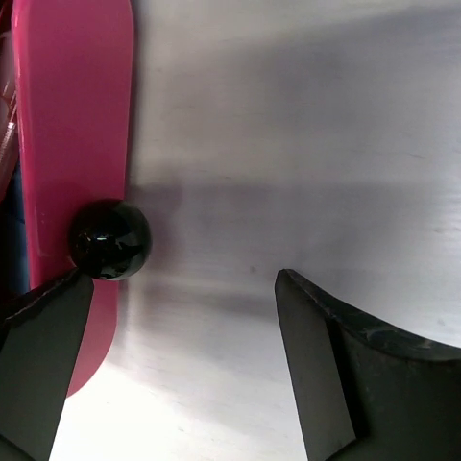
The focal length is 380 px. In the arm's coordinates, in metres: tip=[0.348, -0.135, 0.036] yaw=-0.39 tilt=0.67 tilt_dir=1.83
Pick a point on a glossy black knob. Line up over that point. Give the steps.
Glossy black knob: pixel (109, 238)
Spot straight below the gripper: (204, 256)
Gap right in the image ≈ -0.019 m
Gap up in the image ≈ 0.019 m
Image right, in the arm's axes = (cos(yaw), sin(yaw)) = (cos(-0.39), sin(-0.39)) = (0.925, -0.380)
Image up, in the arm's axes = (-sin(yaw), cos(yaw)) = (0.380, 0.925)
Move = gap right × image right + gap up × image up = -0.019 × (0.925, -0.380) + 0.019 × (0.380, 0.925) = (-0.010, 0.025) m
Target = tip + move = (0.348, -0.135) + (-0.010, 0.025) = (0.338, -0.110) m
Distance to move = √((-0.010)² + 0.025²) = 0.027 m
Lined up already (within 0.02 m)? 0.027 ≥ 0.02, so no
